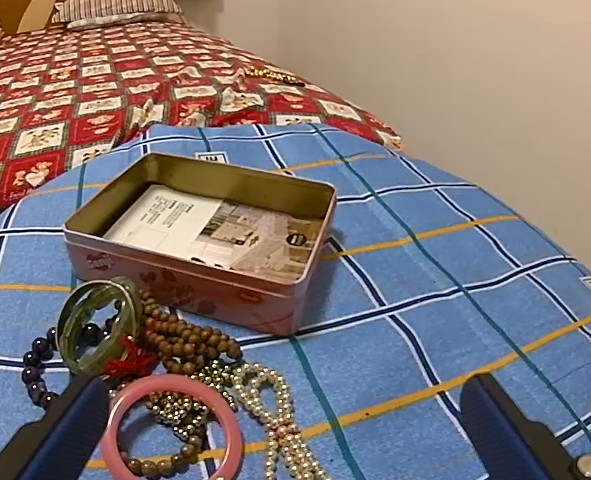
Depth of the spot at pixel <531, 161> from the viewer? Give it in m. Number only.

1.222

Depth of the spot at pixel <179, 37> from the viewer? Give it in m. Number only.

1.360

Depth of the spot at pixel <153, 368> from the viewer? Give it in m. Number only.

0.255

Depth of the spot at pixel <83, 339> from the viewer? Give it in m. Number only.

0.262

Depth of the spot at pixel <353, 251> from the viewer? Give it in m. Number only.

0.382

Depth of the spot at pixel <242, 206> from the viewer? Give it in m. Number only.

0.424

